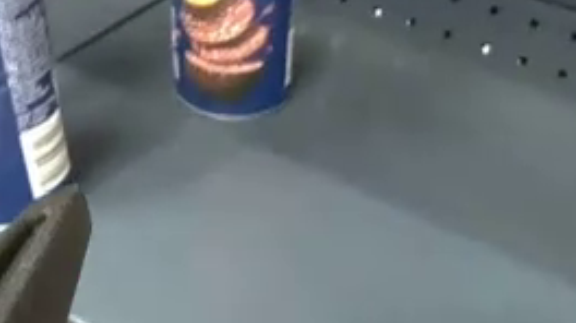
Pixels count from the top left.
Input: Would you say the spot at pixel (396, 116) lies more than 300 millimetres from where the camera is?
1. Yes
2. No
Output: 1. Yes
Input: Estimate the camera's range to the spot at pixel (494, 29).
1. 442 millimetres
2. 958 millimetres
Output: 1. 442 millimetres
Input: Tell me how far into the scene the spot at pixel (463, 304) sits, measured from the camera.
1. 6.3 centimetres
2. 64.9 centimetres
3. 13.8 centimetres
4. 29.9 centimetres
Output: 4. 29.9 centimetres
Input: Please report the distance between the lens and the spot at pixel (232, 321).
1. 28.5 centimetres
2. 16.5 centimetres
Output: 1. 28.5 centimetres
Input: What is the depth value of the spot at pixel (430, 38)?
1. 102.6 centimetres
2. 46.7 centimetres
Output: 2. 46.7 centimetres
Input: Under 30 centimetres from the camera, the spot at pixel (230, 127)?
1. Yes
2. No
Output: 2. No
